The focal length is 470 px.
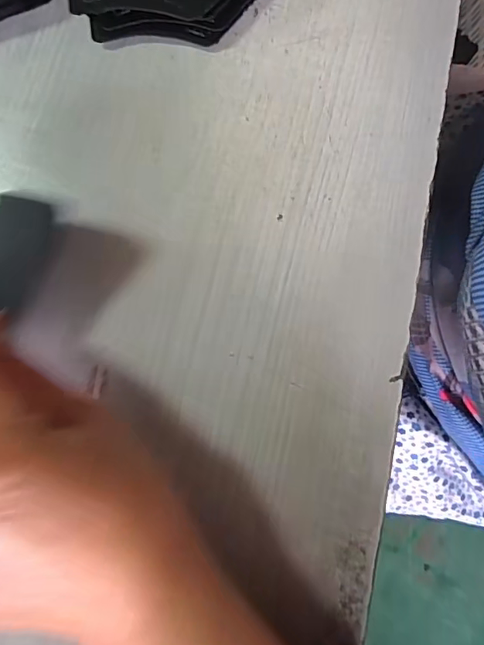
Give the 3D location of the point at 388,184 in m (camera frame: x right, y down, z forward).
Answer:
(0.084, -0.082, 0.247)

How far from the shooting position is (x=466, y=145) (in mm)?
393

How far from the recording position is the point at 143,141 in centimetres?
25.6

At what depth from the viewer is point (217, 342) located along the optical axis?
25.4 cm

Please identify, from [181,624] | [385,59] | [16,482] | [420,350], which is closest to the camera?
[16,482]

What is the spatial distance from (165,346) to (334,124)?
156 millimetres

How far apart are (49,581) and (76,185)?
0.18 meters

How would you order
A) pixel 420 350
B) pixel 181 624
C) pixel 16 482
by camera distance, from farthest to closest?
pixel 420 350 → pixel 181 624 → pixel 16 482

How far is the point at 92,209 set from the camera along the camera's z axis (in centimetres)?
25.6

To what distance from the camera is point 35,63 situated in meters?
0.26

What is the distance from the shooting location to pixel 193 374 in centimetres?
25.2

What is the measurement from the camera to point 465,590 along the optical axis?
0.99 meters

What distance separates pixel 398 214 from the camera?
0.25 metres

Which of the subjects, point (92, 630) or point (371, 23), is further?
point (371, 23)

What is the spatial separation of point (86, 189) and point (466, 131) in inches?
13.42

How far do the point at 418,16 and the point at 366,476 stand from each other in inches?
10.47

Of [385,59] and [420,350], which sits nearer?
[385,59]

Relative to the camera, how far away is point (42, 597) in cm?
19.3

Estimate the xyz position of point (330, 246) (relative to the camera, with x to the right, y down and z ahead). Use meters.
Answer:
(0.050, -0.047, 0.252)

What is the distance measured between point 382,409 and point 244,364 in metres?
0.07

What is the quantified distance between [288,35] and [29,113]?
0.530ft

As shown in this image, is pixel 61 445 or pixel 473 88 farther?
pixel 473 88

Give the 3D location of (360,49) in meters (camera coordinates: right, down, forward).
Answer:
(0.074, -0.170, 0.248)
